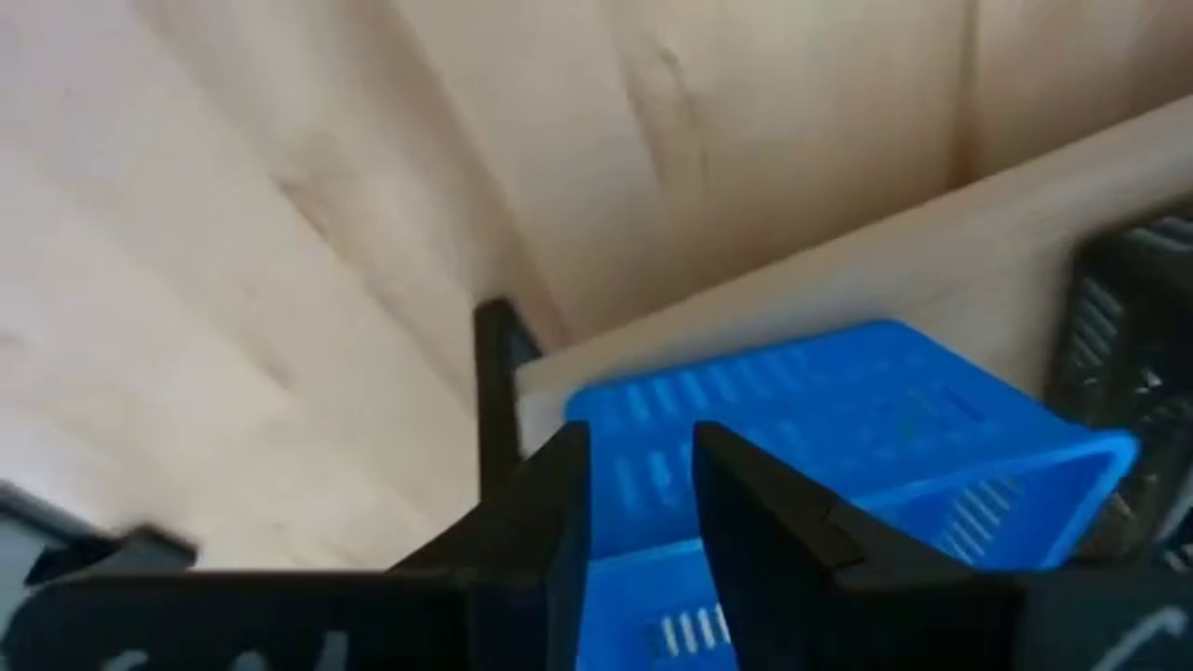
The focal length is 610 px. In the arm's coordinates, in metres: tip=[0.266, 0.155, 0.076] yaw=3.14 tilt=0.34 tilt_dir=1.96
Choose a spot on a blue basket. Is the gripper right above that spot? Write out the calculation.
Blue basket: pixel (821, 429)
Spot straight below the gripper: (589, 216)
Gap right in the picture: about 0.037 m
Gap up in the picture: about -0.009 m
Picture right, in the arm's axes = (cos(yaw), sin(yaw)) = (cos(3.14), sin(3.14)) = (-1.000, 0.002)
Picture up, in the arm's axes = (-sin(yaw), cos(yaw)) = (-0.002, -1.000)
Move = gap right * picture right + gap up * picture up = 0.037 * (-1.000, 0.002) + (-0.009) * (-0.002, -1.000) = (-0.037, 0.009) m
New position = tip + move = (0.266, 0.155) + (-0.037, 0.009) = (0.229, 0.164) m
Length of the move = sqrt((-0.037)^2 + 0.009^2) = 0.038 m
Lined up (within 0.02 m)? 0.038 >= 0.02, so no
